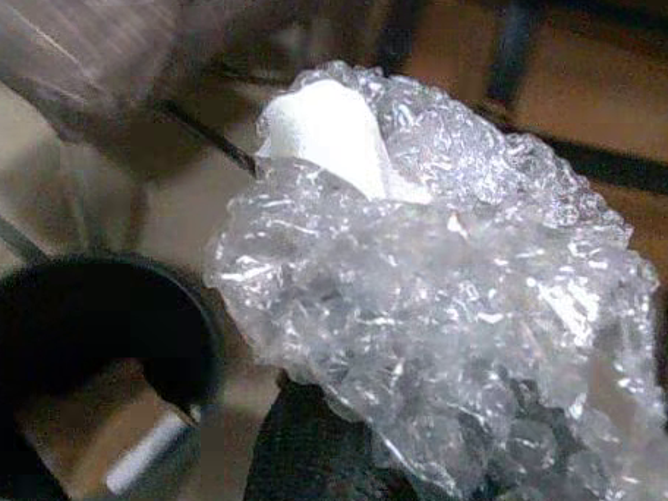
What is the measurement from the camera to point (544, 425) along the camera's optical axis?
64mm

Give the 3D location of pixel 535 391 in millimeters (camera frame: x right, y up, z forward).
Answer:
(22, -16, 65)

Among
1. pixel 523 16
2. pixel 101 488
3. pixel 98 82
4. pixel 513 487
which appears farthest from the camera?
pixel 101 488

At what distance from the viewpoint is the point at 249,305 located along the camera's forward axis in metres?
0.072

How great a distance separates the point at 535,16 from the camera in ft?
1.309

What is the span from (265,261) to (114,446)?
0.670 metres

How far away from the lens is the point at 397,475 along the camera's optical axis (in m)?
0.064

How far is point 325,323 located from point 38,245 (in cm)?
90.8

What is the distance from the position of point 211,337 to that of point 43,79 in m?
0.269

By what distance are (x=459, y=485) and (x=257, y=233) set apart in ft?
0.126

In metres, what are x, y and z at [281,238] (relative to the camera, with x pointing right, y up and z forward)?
(-0.007, 0.002, 0.076)

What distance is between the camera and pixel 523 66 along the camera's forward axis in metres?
0.415

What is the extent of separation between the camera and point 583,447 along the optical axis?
63mm

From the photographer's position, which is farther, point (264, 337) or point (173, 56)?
point (173, 56)

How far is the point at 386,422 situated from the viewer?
0.062 metres

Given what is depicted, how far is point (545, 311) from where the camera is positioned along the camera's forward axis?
0.227ft

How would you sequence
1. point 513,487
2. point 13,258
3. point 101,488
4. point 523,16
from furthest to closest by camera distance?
1. point 13,258
2. point 101,488
3. point 523,16
4. point 513,487

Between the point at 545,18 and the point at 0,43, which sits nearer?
the point at 545,18

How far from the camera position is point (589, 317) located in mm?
69

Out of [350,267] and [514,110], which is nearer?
[350,267]

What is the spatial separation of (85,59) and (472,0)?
334mm

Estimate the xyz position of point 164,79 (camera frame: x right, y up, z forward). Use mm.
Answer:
(-159, 161, 565)

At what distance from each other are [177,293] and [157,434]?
0.153 m
